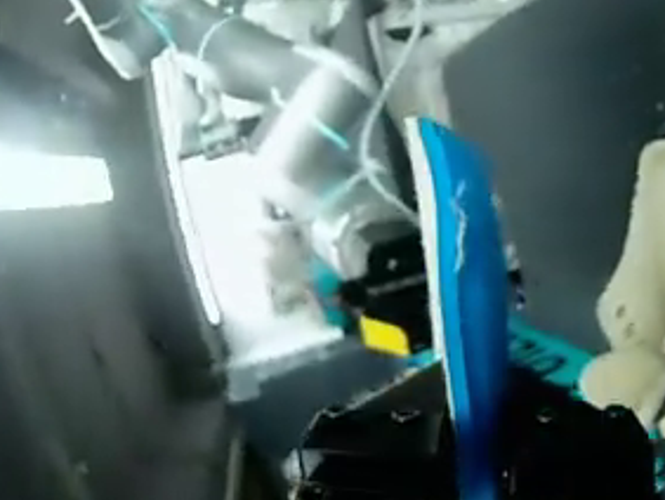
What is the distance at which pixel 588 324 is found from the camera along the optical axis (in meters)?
0.520

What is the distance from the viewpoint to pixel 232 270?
672.1 centimetres

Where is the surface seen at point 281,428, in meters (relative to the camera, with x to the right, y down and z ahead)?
(-0.233, 0.700, 1.900)

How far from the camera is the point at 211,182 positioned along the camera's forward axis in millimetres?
6539

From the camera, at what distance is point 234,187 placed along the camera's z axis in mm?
6589

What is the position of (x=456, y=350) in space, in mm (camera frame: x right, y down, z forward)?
(23, 20, 93)

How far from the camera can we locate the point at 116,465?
12.612 feet

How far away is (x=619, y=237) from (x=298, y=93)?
0.359 m

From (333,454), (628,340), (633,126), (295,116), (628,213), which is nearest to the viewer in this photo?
(333,454)

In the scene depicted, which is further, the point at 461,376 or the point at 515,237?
the point at 515,237

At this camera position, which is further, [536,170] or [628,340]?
[536,170]

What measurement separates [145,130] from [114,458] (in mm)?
4061

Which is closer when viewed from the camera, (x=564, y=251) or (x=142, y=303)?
(x=564, y=251)

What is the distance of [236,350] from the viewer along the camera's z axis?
6.849m

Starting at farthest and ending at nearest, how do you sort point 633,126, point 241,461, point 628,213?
point 241,461 → point 628,213 → point 633,126

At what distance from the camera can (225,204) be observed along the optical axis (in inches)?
259.84

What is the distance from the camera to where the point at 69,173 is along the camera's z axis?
3038 millimetres

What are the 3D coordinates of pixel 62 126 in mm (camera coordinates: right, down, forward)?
(-2846, -1105, 4452)

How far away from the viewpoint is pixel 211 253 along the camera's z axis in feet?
21.835

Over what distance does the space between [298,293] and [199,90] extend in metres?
5.579

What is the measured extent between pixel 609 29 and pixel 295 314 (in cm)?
671.5

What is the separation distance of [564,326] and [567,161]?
23.0 cm

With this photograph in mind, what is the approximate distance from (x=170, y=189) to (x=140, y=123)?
96.8 centimetres
